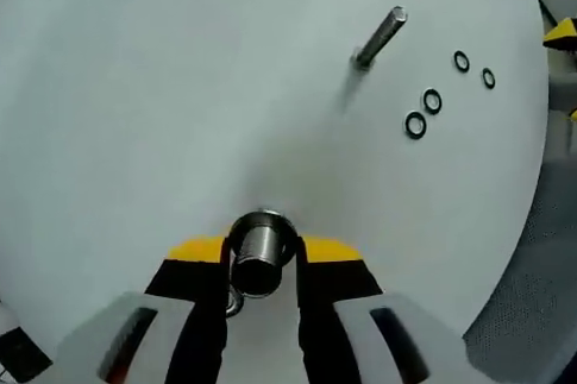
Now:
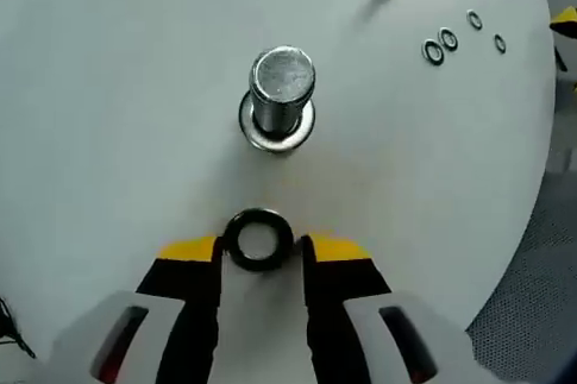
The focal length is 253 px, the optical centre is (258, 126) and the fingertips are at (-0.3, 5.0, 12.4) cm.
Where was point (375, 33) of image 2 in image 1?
[356, 116]
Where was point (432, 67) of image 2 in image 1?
[414, 140]
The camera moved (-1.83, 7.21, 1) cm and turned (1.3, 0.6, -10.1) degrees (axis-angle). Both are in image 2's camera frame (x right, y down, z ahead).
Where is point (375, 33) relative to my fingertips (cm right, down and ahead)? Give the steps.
Same point in image 1: (356, 116)
Lens distortion: too large to triangulate
Depth by eye ≈ 14.3 cm
Right of the camera ≈ 7.5 cm
Down from the camera ≈ -6.0 cm
From the fingertips = (right, down, depth) - fingertips = (7.5, -6.0, 14.3) - (-0.3, 5.0, 12.4) = (7.8, -11.0, 1.9) cm
Between the fingers? no
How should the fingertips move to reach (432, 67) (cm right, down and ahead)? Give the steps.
Same point in image 1: (414, 140)
Lens distortion: too large to triangulate
Depth by eye ≈ 13.9 cm
Right of the camera ≈ 11.8 cm
Down from the camera ≈ -4.0 cm
From the fingertips = (right, down, depth) - fingertips = (11.8, -4.0, 13.9) - (-0.3, 5.0, 12.4) = (12.1, -9.0, 1.5) cm
Between the fingers? no
